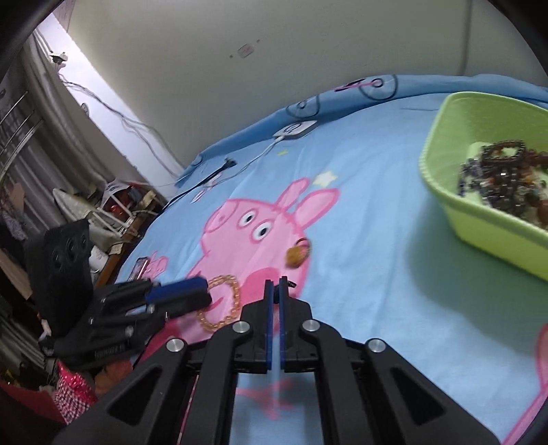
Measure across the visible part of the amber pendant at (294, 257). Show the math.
Real size ≈ 2.9 cm
Edges: (285, 266), (310, 242)
Size in the image = sqrt((310 - 285)^2 + (266 - 242)^2) = 35 px
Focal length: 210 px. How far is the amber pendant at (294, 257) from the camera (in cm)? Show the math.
Depth = focal length * real size / size in the image = 210 * 2.9 / 35 = 17.4 cm
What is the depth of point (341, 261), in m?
0.15
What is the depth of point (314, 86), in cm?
32.7
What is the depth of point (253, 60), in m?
0.32
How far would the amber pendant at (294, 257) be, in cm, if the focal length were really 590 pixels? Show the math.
Depth = focal length * real size / size in the image = 590 * 2.9 / 35 = 48.9 cm
